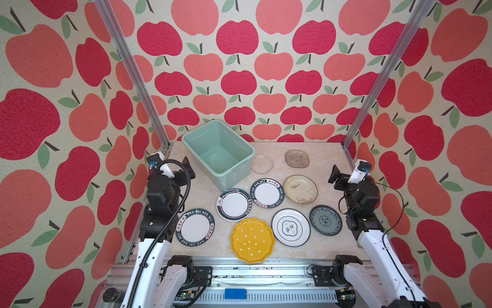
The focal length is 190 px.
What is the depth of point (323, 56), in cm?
88.4
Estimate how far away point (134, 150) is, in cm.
91.5
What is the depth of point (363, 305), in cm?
70.1
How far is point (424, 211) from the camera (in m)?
0.715
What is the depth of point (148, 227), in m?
0.481
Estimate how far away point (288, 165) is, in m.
1.107
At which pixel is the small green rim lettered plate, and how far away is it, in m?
(266, 193), 1.012 m
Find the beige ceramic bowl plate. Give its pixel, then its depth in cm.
(298, 189), 101.4 cm
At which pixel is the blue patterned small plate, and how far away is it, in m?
(325, 219), 0.901 m
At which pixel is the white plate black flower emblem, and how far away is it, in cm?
(290, 227), 87.8 cm
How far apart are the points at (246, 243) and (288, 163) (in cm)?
51.5
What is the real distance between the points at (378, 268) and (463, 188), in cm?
39.8
